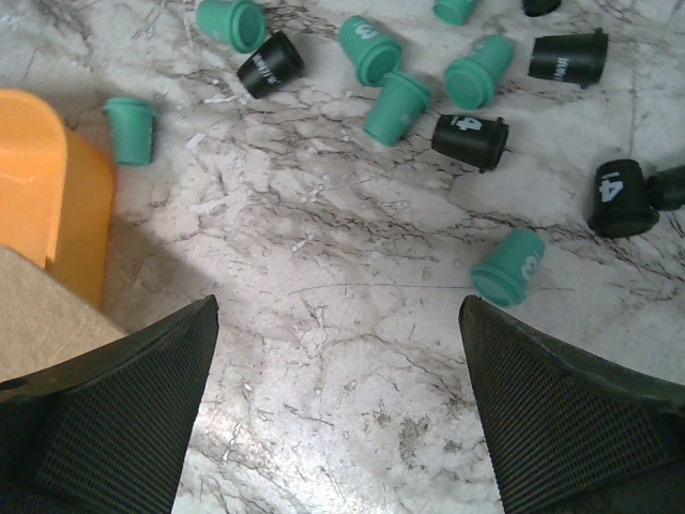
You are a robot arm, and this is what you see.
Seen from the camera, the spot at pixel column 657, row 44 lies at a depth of 285 mm.
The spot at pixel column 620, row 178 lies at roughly 251 mm from the camera.
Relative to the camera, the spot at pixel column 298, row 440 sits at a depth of 279 mm.
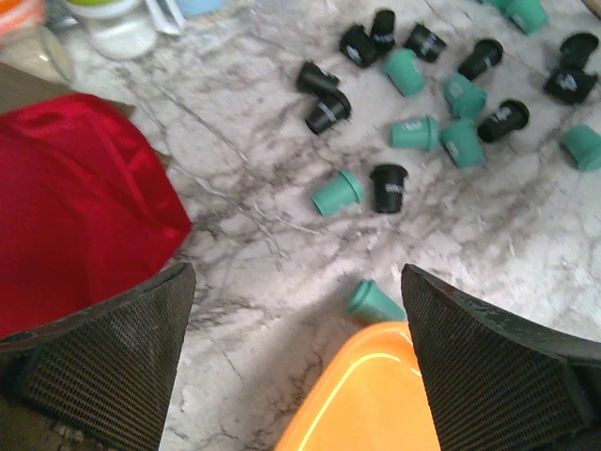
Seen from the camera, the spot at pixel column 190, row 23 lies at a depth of 448 mm.
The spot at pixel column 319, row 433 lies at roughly 282 mm from the camera.
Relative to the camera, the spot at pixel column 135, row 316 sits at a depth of 99 mm.
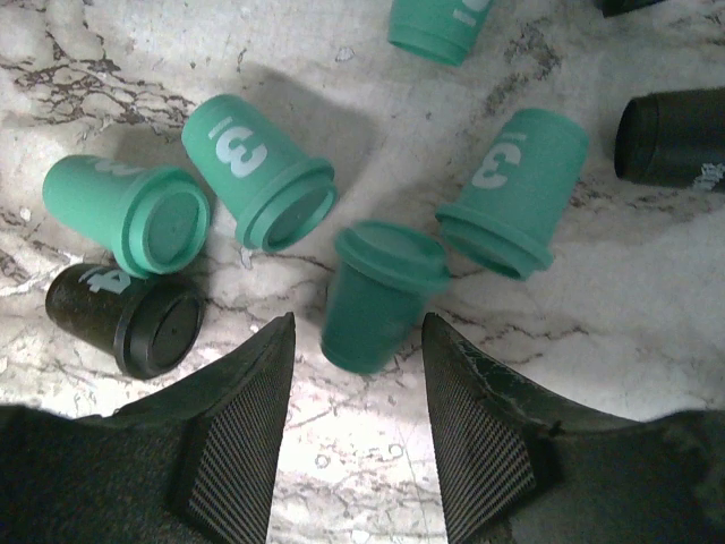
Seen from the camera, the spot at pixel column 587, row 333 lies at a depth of 154 mm.
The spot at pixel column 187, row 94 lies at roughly 152 mm from the camera.
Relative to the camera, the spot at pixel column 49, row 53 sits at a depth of 154 mm.
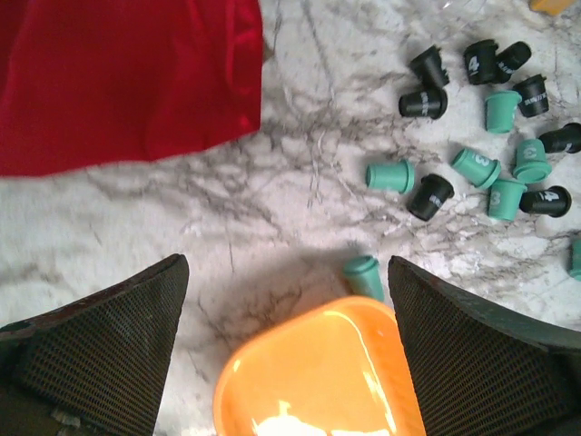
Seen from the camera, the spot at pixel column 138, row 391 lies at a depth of 104 mm.
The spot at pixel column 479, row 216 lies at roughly 397 mm from the camera.
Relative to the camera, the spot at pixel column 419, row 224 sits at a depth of 379 mm.
